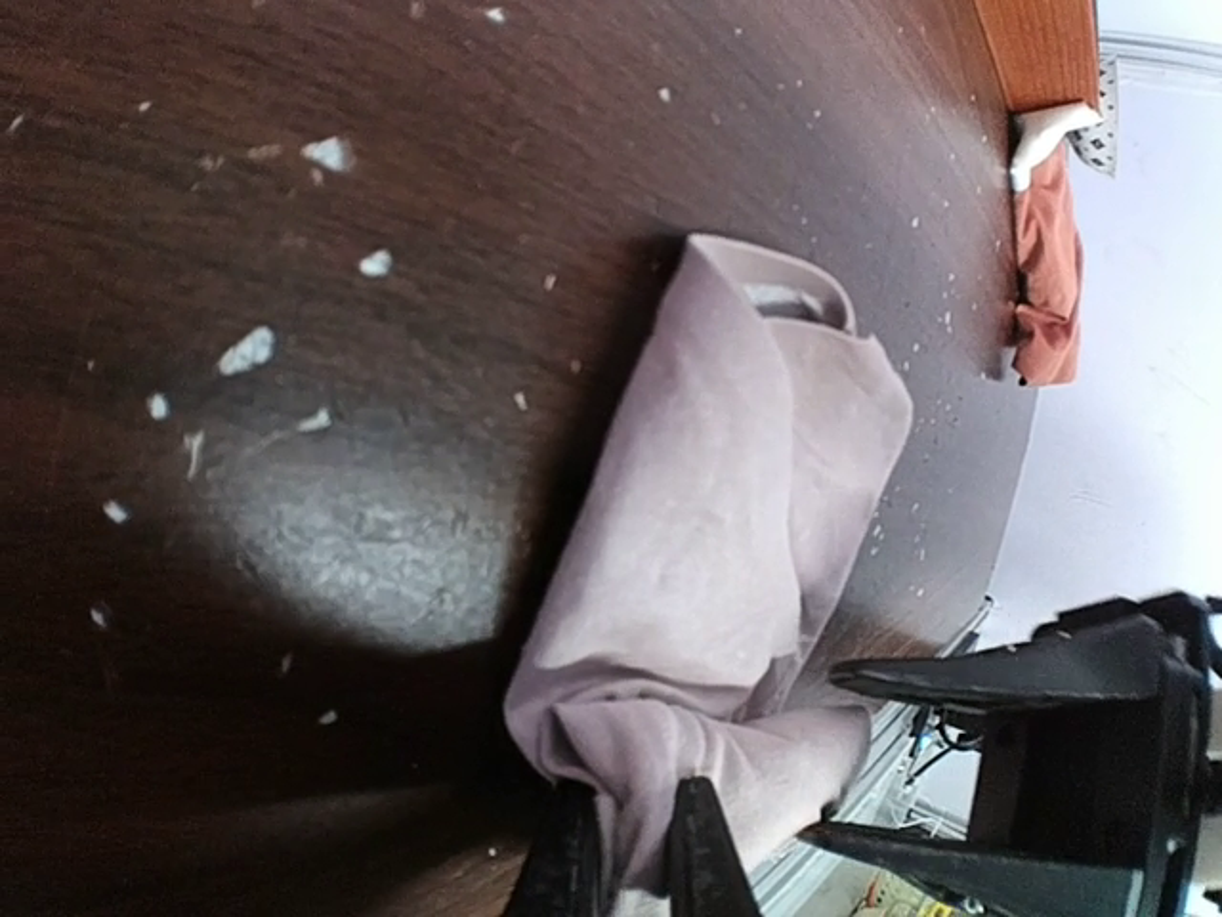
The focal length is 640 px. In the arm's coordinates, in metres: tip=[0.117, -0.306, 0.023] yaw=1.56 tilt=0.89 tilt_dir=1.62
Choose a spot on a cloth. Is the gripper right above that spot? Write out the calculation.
Cloth: pixel (753, 447)
Where the gripper would land: (562, 758)
Error right in the image: about 0.031 m
Error up in the image: about 0.051 m
Image right, in the arm's axes = (cos(yaw), sin(yaw)) = (cos(1.56), sin(1.56)) = (0.011, 1.000)
Image up, in the arm's axes = (-sin(yaw), cos(yaw)) = (-1.000, 0.011)
Move = error right * image right + error up * image up = 0.031 * (0.011, 1.000) + 0.051 * (-1.000, 0.011) = (-0.051, 0.032) m
Goal = tip + move = (0.117, -0.306) + (-0.051, 0.032) = (0.066, -0.274) m
Distance to move = sqrt((-0.051)^2 + 0.032^2) = 0.060 m
Lined up (within 0.02 m)? 0.060 >= 0.02, so no
